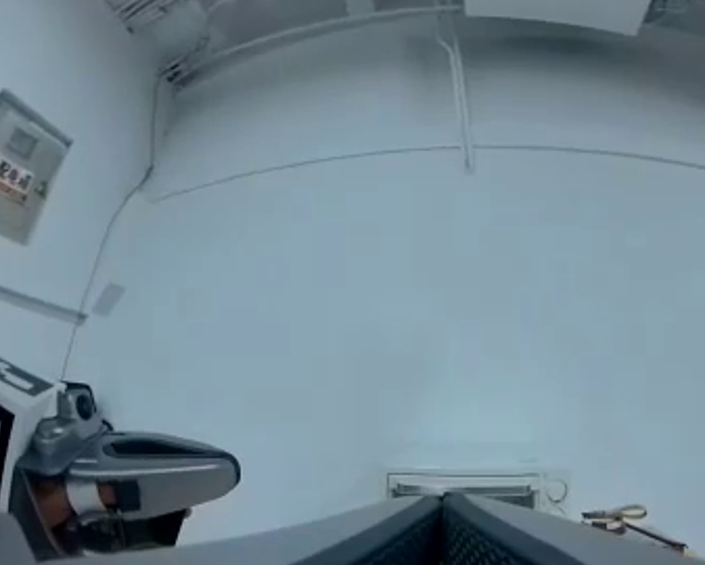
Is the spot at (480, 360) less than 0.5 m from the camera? No.
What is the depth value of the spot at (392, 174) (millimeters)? Around 1286 mm.
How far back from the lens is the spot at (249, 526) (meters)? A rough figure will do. Around 0.97 m.
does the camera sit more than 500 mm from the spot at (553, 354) Yes.
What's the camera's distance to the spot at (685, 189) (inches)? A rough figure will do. Around 34 in.
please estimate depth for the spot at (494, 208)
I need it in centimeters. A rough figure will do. Around 109 cm.
